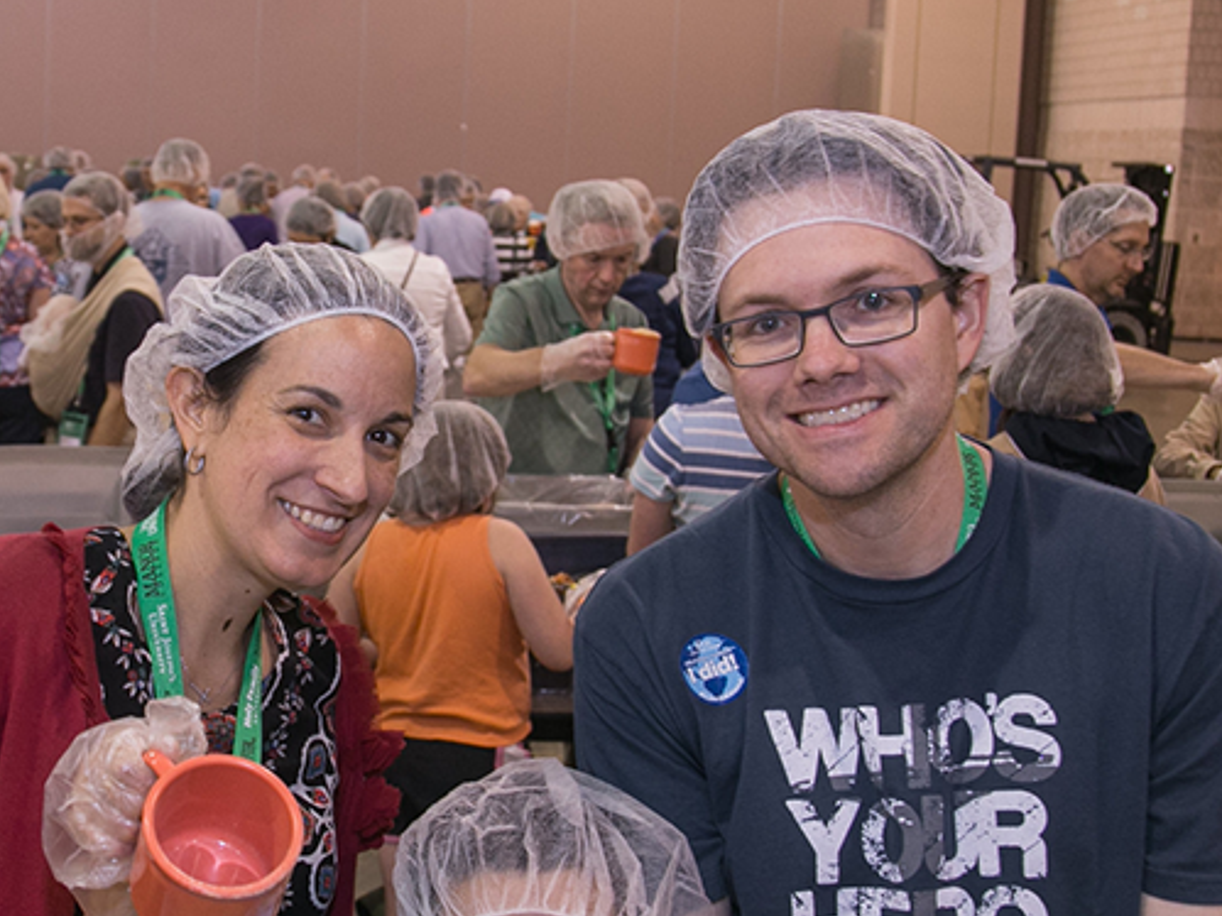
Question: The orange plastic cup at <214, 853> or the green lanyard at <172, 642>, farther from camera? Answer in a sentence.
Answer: The green lanyard is farther.

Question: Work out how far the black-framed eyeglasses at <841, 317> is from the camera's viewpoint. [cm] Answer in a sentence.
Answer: Its depth is about 146 centimeters.

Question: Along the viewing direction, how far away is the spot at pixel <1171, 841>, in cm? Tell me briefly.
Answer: Roughly 147 centimeters from the viewpoint.

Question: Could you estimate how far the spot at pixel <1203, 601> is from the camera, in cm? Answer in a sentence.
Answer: The spot at pixel <1203, 601> sits about 147 centimeters away.

